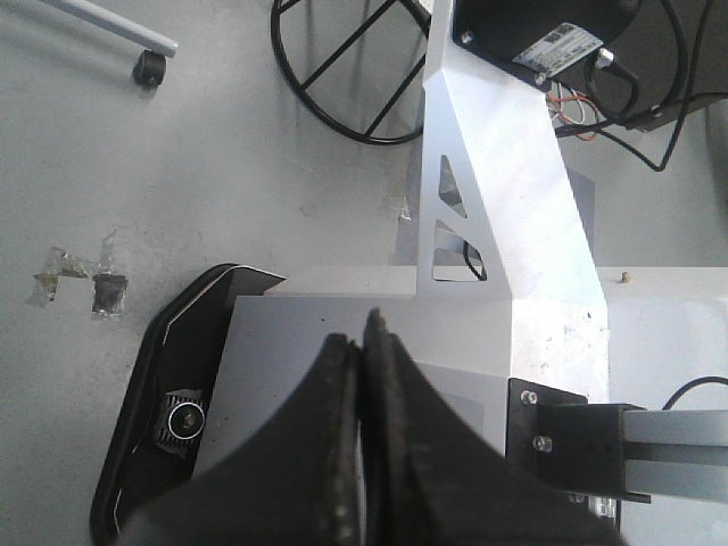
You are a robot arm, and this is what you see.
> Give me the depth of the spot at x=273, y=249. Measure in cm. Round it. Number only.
114
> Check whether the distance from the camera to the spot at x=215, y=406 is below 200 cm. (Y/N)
Y
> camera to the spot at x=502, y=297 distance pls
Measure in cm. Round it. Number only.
50
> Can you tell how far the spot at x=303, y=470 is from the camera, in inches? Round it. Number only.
3
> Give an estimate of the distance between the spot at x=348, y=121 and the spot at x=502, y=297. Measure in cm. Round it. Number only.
91
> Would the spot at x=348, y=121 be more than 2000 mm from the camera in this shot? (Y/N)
N
